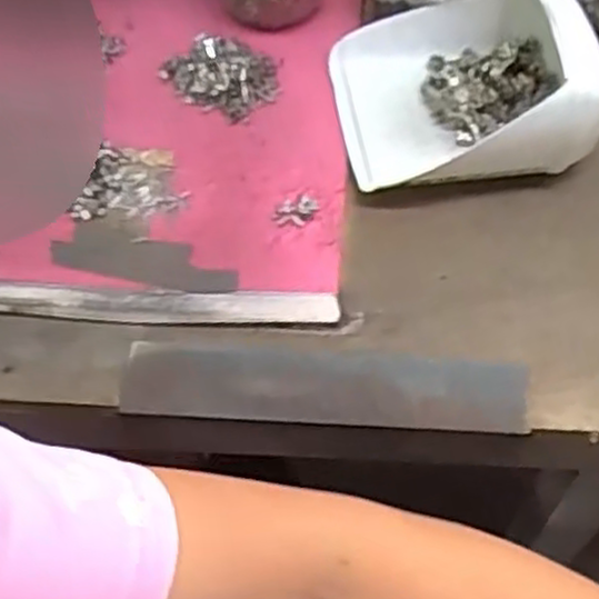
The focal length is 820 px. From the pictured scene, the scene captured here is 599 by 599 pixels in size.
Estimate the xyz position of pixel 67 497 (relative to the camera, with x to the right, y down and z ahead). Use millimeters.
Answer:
(-76, 66, 280)

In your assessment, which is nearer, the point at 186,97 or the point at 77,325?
the point at 77,325

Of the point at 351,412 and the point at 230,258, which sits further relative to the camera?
the point at 230,258

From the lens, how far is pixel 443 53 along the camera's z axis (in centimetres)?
62.4

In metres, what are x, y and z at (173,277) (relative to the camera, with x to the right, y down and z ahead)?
(-0.078, -0.013, 0.546)

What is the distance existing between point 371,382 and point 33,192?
255 mm

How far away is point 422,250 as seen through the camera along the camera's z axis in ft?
1.833

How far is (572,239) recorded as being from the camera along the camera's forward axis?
55.7 centimetres

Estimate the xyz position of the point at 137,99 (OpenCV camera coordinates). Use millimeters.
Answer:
(-113, -141, 629)

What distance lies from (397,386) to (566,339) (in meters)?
0.119

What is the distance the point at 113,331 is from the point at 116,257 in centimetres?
5.1

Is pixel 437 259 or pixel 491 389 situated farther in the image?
pixel 437 259

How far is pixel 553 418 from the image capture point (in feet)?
1.585

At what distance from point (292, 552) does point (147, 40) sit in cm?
46.5

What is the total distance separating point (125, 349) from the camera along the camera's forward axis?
530 millimetres

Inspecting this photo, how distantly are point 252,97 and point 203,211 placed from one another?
107 millimetres

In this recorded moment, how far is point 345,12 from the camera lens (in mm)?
668

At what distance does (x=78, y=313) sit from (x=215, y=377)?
0.098 m

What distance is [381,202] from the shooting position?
579 mm

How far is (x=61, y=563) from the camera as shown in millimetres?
269

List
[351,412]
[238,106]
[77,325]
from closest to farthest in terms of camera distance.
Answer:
[351,412] < [77,325] < [238,106]

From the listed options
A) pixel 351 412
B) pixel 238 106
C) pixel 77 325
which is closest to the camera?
pixel 351 412

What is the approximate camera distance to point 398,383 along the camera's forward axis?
502 mm
